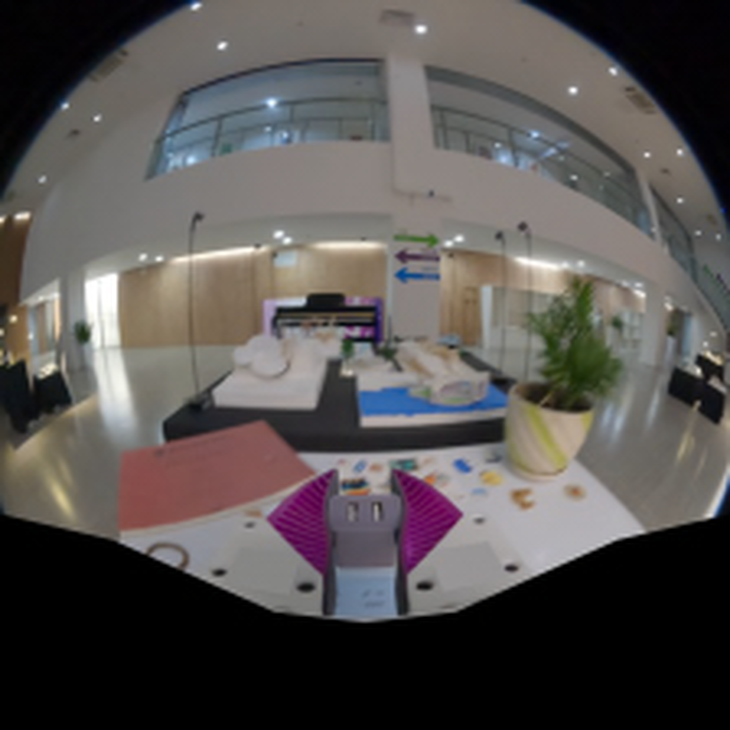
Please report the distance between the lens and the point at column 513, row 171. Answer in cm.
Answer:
~303.5cm
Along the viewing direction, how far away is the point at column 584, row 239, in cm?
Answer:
~335.5cm
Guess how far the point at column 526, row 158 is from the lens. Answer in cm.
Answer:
~380.6cm
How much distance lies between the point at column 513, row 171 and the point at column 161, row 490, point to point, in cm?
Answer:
~480.6cm
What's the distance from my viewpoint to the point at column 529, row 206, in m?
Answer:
~3.216m
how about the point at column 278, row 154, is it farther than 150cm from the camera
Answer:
yep
